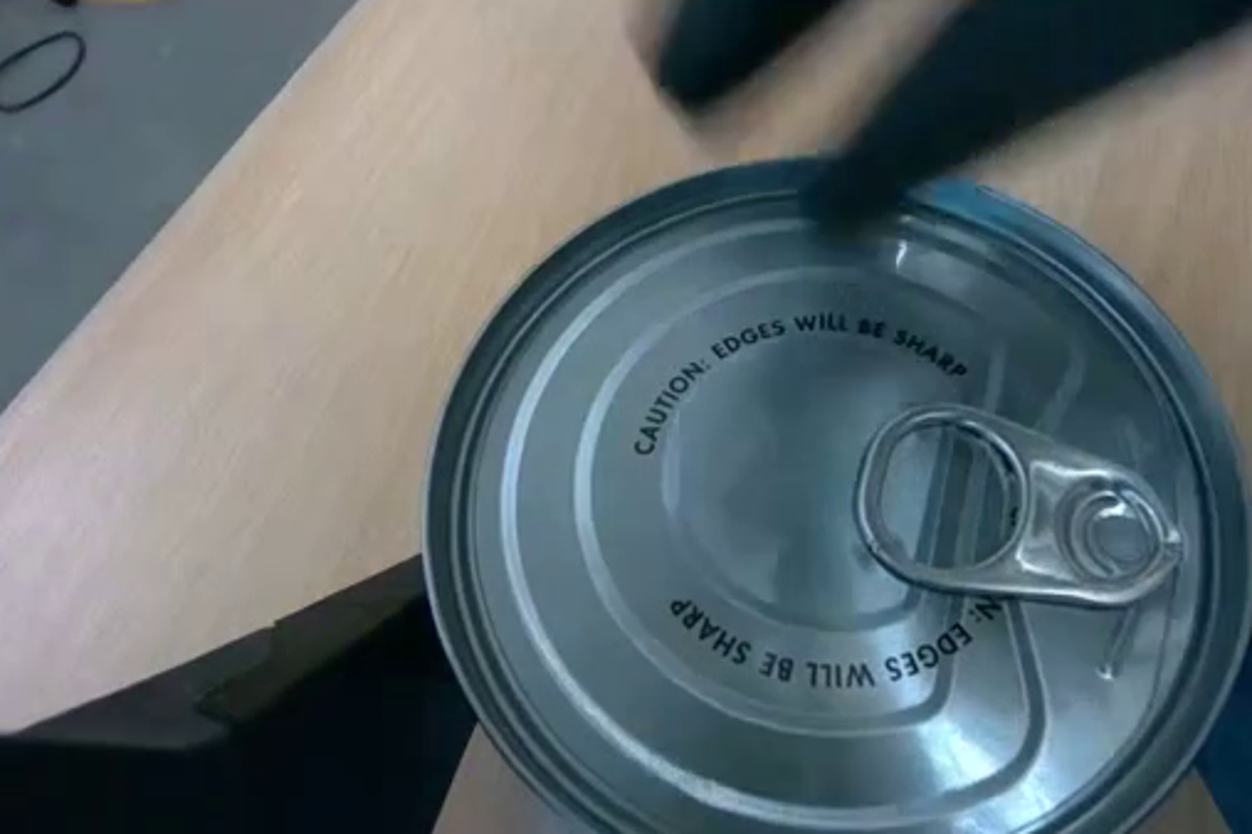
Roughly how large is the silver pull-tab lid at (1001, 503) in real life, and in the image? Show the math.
Physical size ≈ 2.9 cm
Edge pixels: (855, 487), (1172, 522)
Size in pixels = √((1172 - 855)² + (522 - 487)²) = 319 px
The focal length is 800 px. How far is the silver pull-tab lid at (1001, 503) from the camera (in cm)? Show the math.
Depth = focal length × physical size / size in pixels = 800 × 2.9 / 319 = 7.3 cm
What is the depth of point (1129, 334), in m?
0.082
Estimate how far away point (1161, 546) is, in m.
0.074
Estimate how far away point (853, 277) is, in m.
0.087
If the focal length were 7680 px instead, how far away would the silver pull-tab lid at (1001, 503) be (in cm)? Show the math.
Depth = focal length × physical size / size in pixels = 7680 × 2.9 / 319 = 69.8 cm
